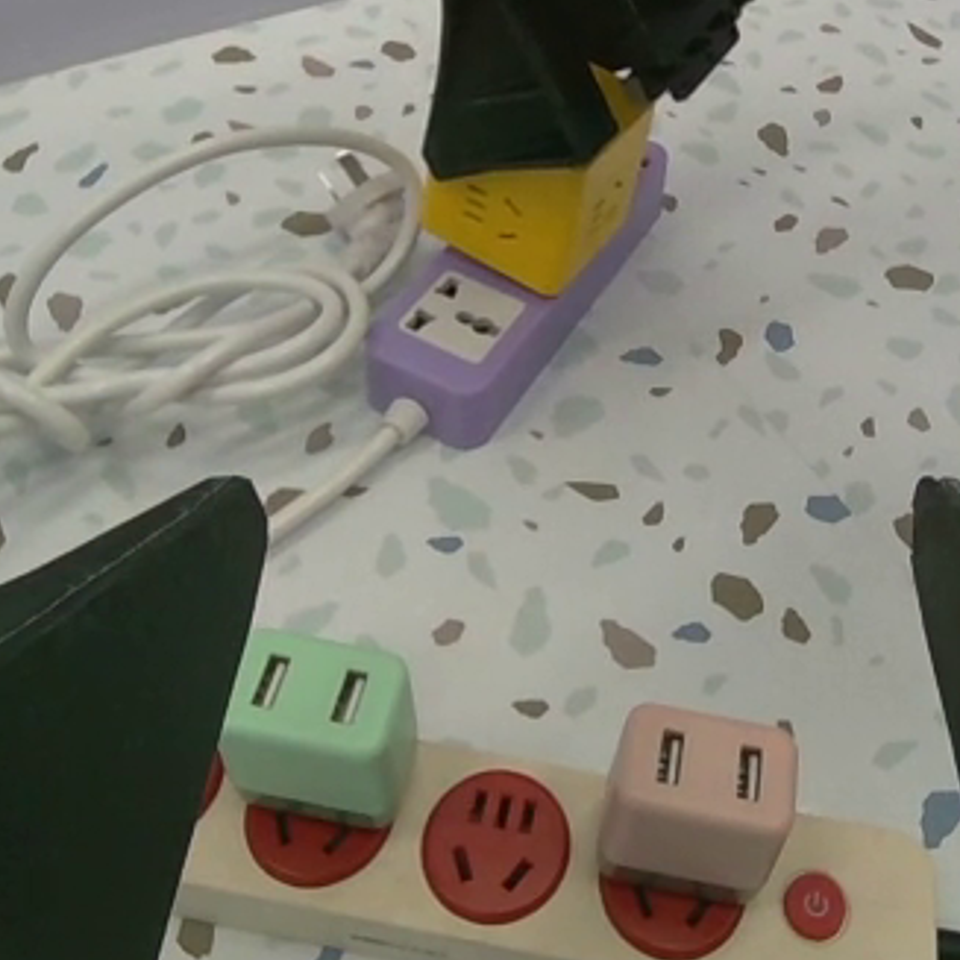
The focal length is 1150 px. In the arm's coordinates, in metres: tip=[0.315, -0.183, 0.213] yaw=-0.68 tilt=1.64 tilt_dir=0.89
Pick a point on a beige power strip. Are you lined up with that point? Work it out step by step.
Beige power strip: pixel (565, 949)
Going straight down, the gripper lands at: (549, 939)
Error right in the image ≈ 0.003 m
Error up in the image ≈ -0.002 m
Image right, in the arm's axes = (cos(yaw), sin(yaw)) = (cos(-0.68), sin(-0.68)) = (0.778, -0.629)
Image up, in the arm's axes = (-sin(yaw), cos(yaw)) = (0.629, 0.778)
Move = error right · image right + error up · image up = 0.003 · (0.778, -0.629) + (-0.002) · (0.629, 0.778) = (0.001, -0.003) m
Target = tip + move = (0.315, -0.183) + (0.001, -0.003) = (0.316, -0.186) m
Length of the move = √(0.001² + (-0.003)²) = 0.003 m
Lined up (within 0.02 m)? 0.003 < 0.02, so yes
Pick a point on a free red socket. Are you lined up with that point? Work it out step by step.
Free red socket: pixel (494, 846)
Going straight down, the gripper lands at: (549, 939)
Error right in the image ≈ -0.016 m
Error up in the image ≈ 0.019 m
Image right, in the arm's axes = (cos(yaw), sin(yaw)) = (cos(-0.68), sin(-0.68)) = (0.778, -0.629)
Image up, in the arm's axes = (-sin(yaw), cos(yaw)) = (0.629, 0.778)
Move = error right · image right + error up · image up = -0.016 · (0.778, -0.629) + 0.019 · (0.629, 0.778) = (0.000, 0.025) m
Target = tip + move = (0.315, -0.183) + (0.000, 0.025) = (0.315, -0.158) m
Length of the move = √(0.000² + 0.025²) = 0.025 m
Lined up (within 0.02 m)? 0.025 ≥ 0.02, so no
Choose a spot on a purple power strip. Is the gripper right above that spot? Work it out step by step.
Purple power strip: pixel (468, 400)
Going straight down, the gripper lands at: (549, 939)
Error right in the image ≈ -0.036 m
Error up in the image ≈ 0.164 m
Image right, in the arm's axes = (cos(yaw), sin(yaw)) = (cos(-0.68), sin(-0.68)) = (0.778, -0.629)
Image up, in the arm's axes = (-sin(yaw), cos(yaw)) = (0.629, 0.778)
Move = error right · image right + error up · image up = -0.036 · (0.778, -0.629) + 0.164 · (0.629, 0.778) = (0.075, 0.150) m
Target = tip + move = (0.315, -0.183) + (0.075, 0.150) = (0.390, -0.033) m
Length of the move = √(0.075² + 0.150²) = 0.168 m
Lined up (within 0.02 m)? 0.168 ≥ 0.02, so no
